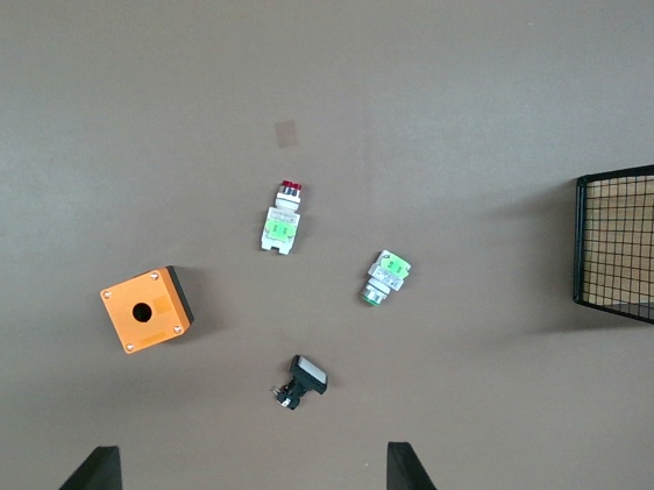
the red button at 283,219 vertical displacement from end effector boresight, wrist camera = up 11 centimeters
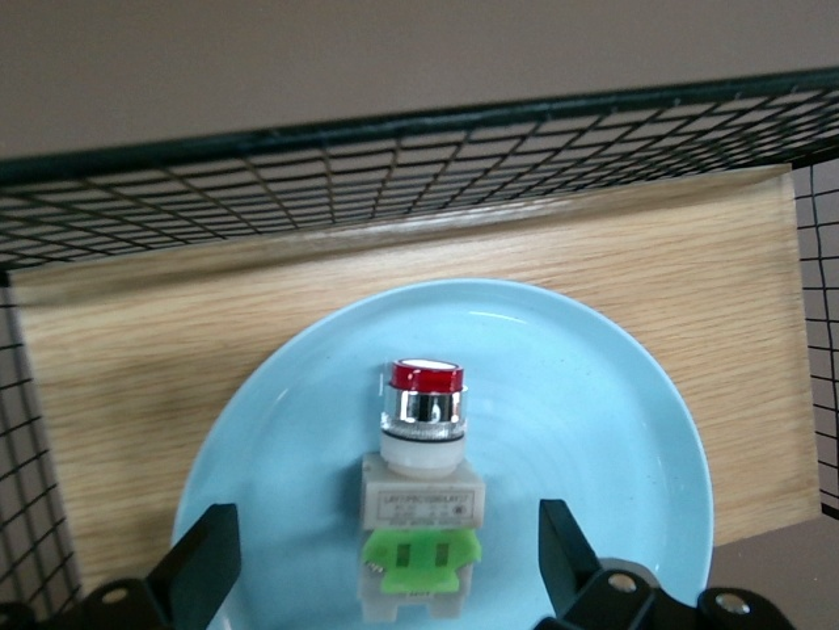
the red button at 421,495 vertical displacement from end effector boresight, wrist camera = up 1 centimeter
